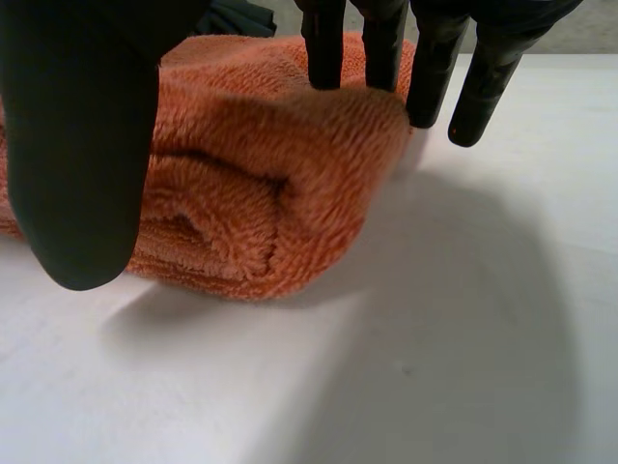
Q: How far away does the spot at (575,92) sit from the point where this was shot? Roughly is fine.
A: Roughly 12 in.
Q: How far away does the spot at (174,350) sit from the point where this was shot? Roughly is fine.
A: Roughly 5 in.
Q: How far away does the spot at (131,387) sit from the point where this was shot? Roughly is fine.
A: Roughly 4 in.
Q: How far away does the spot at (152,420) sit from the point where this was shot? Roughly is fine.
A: Roughly 4 in.
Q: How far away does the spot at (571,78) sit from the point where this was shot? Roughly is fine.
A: Roughly 14 in.
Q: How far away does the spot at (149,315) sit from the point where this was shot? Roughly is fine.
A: Roughly 5 in.
